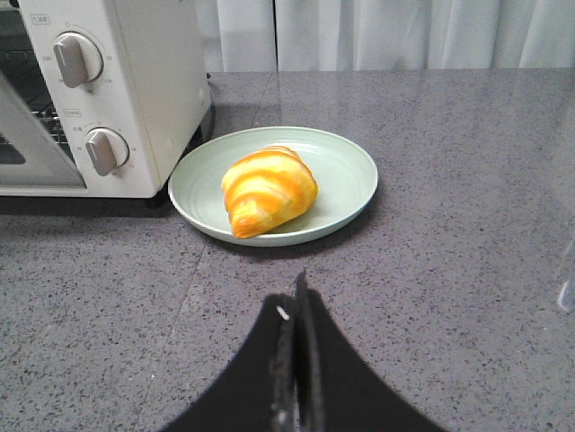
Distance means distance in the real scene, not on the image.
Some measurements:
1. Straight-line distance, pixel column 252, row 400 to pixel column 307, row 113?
Roughly 54.8cm.
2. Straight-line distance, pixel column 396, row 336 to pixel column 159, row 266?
Roughly 19.1cm.
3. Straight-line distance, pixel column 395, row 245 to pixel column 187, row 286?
Roughly 17.2cm.
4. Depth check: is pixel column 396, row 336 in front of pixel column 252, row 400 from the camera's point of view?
No.
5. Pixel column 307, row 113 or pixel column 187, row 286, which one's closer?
Pixel column 187, row 286, I think.
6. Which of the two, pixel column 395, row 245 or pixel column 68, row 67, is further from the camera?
That would be pixel column 395, row 245.
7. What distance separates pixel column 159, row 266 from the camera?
Pixel column 159, row 266 sits about 36.1cm away.
